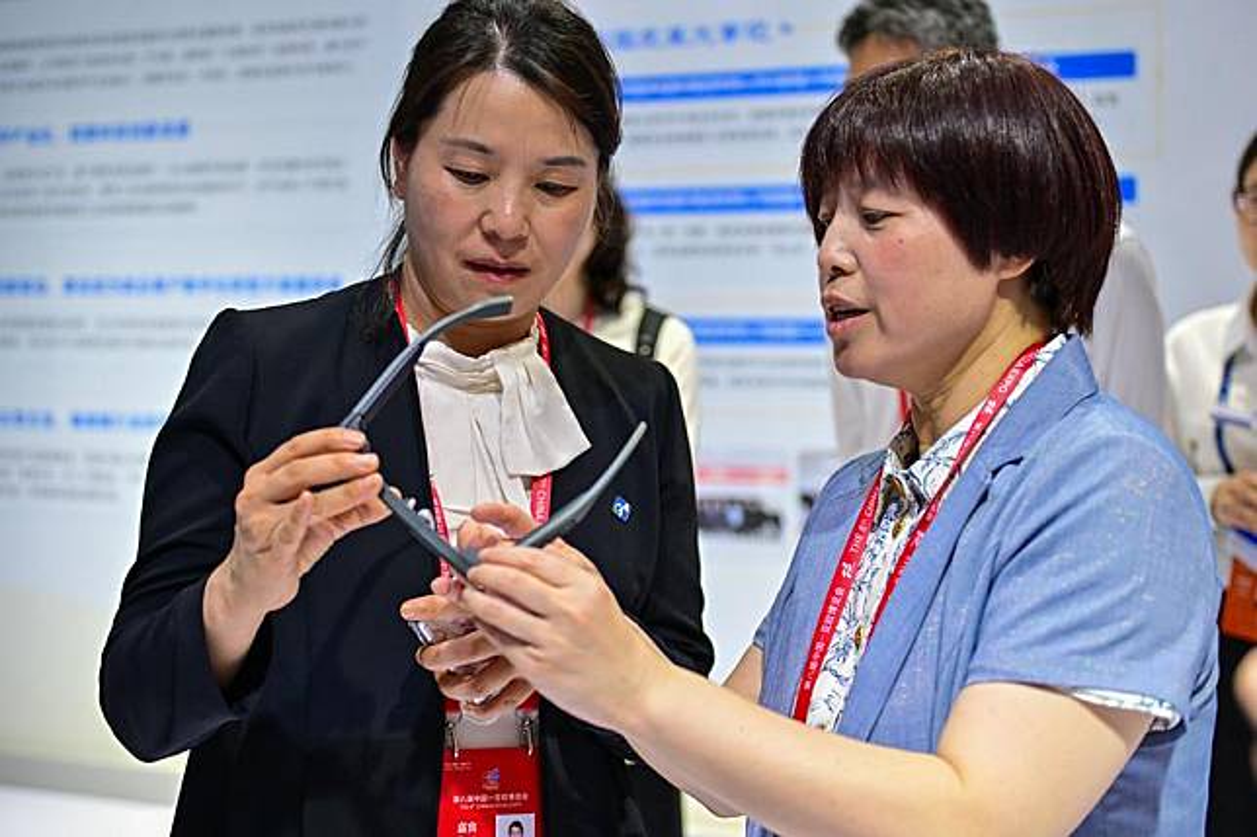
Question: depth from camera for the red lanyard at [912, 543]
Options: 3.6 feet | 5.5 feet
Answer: 5.5 feet

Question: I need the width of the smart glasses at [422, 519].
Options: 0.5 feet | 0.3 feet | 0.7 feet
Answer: 0.5 feet

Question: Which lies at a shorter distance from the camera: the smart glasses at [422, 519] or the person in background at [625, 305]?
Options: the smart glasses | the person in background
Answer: the smart glasses

